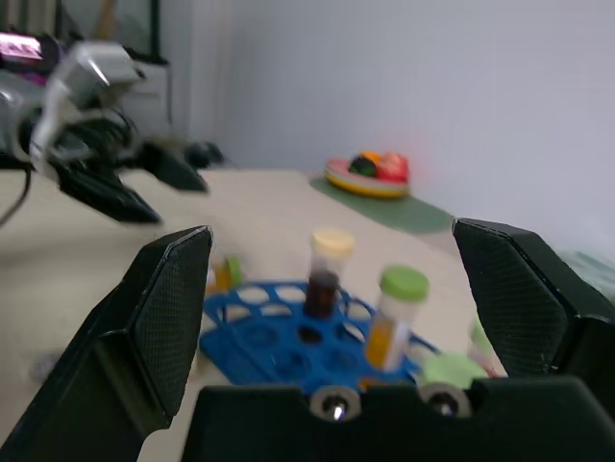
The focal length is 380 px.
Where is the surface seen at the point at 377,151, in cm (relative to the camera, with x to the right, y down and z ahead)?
(18.3, -19.5, 93.9)

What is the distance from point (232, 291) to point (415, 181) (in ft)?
2.112

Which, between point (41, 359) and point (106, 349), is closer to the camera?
point (106, 349)

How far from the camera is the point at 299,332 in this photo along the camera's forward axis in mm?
305

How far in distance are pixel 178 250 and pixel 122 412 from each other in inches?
1.26

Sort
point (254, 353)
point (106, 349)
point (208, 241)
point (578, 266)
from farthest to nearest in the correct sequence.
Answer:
point (578, 266) > point (254, 353) > point (208, 241) > point (106, 349)

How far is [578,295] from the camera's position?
63mm

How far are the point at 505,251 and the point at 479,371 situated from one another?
184 millimetres

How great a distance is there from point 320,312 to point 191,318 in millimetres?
241

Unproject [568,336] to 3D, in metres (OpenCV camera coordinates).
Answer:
(0.043, 0.017, 0.061)

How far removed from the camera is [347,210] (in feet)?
2.432

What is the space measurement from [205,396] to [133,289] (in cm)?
2.8

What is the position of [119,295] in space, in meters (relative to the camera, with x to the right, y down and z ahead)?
(-0.032, 0.012, 0.066)

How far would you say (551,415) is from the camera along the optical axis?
43mm

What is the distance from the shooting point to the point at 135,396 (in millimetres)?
65

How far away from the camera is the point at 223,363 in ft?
0.989

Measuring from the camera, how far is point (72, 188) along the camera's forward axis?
10.74 inches

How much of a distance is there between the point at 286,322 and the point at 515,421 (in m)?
0.276

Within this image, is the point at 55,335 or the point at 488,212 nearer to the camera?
the point at 55,335

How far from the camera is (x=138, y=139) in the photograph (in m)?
0.313

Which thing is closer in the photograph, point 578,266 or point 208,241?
point 208,241

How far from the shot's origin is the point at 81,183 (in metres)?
0.270

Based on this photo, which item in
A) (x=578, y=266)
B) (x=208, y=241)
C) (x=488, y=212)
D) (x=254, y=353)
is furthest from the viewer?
(x=488, y=212)
